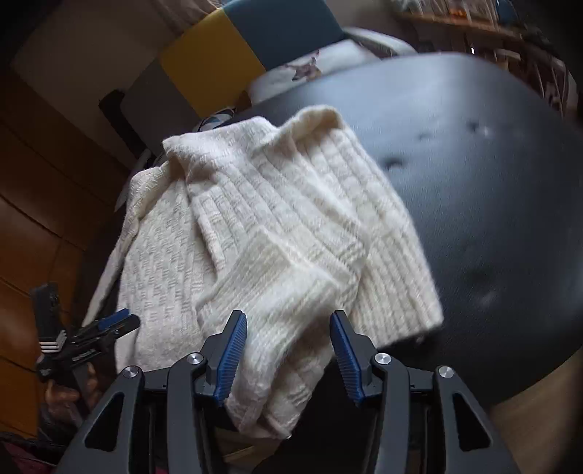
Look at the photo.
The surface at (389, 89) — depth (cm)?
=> 23.6 cm
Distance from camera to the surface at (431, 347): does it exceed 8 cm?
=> yes
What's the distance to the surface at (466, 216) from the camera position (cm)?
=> 12.9 cm
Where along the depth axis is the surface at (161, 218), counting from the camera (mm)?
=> 339 mm
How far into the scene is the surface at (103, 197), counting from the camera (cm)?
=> 110.5 cm
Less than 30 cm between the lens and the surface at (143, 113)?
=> no
